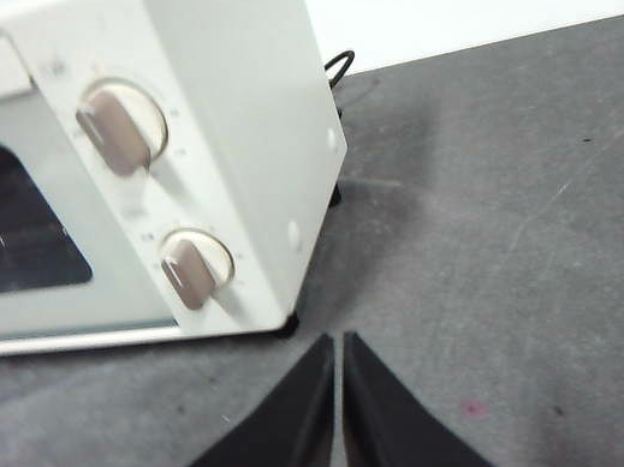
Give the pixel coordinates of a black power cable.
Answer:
(342, 69)

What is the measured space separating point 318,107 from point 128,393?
0.222 m

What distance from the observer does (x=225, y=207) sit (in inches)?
9.82

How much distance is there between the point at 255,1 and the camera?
298mm

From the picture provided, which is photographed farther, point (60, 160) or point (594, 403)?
point (60, 160)

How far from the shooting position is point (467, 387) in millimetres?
258

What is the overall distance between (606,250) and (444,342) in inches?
4.31

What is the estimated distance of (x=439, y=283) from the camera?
1.058 feet

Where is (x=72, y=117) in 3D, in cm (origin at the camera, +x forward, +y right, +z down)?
(23.6, -10.2, -5.0)

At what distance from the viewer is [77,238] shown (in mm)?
284

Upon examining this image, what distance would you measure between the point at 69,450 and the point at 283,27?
0.272m

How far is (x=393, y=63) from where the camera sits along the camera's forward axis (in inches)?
26.99

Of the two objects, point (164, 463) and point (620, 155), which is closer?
point (164, 463)

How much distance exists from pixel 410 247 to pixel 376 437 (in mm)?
288

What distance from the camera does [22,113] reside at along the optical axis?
24.2cm

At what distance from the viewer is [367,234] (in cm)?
38.9

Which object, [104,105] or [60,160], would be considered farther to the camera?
[60,160]

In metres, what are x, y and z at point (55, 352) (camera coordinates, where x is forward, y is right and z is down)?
(0.384, -0.175, 0.082)
